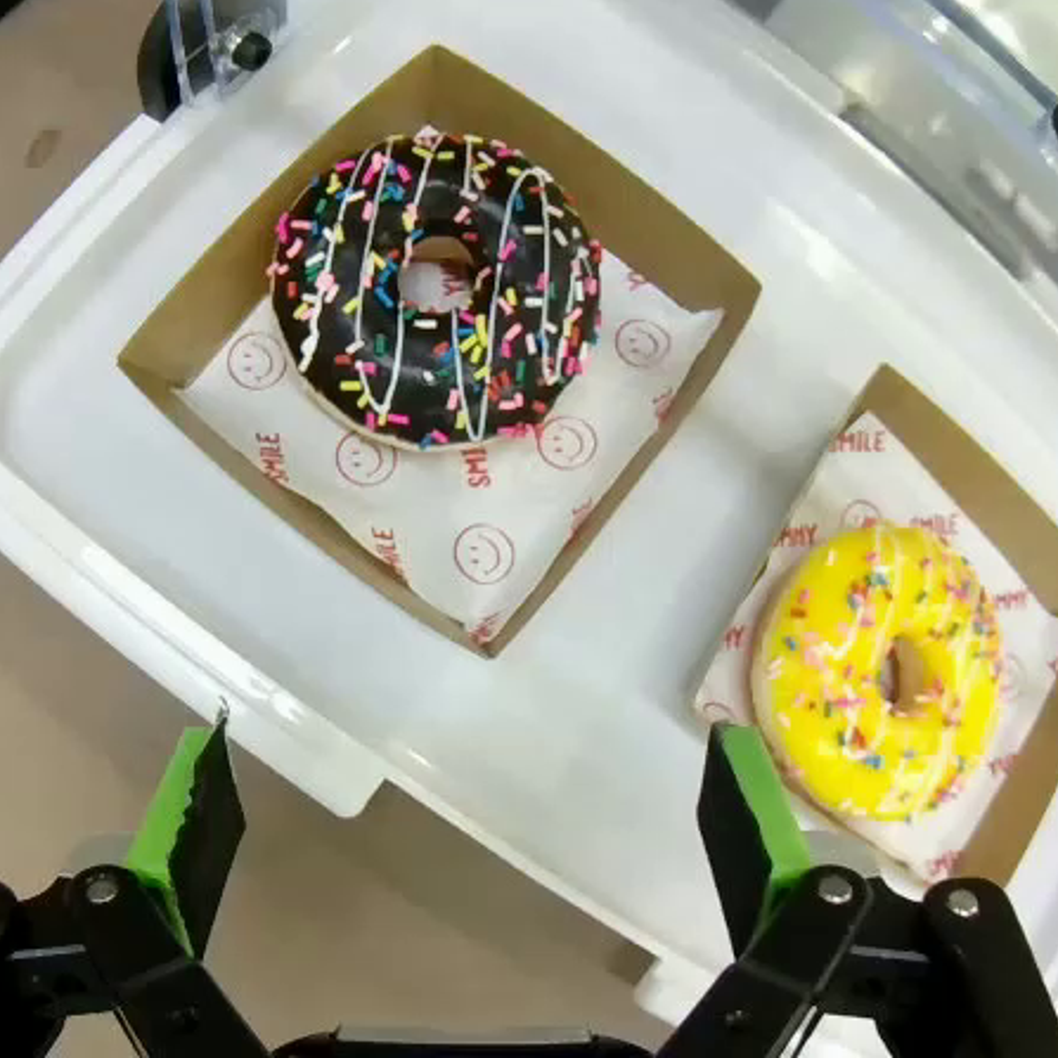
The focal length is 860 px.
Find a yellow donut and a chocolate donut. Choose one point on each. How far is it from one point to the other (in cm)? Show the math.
Yellow donut: pixel (879, 597), depth: about 22.5 cm
Chocolate donut: pixel (427, 377), depth: about 21.8 cm
Difference in the image plane: about 14.2 cm
Depth difference = 22.5 - 21.8 = 0.7 cm
Straight-line distance = sqrt(difference in the image plane^2 + depth difference^2) = sqrt(14.2^2 + 0.7^2) = 14.2 cm
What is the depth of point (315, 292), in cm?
21.8
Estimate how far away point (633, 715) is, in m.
0.243
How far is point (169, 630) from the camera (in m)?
0.215
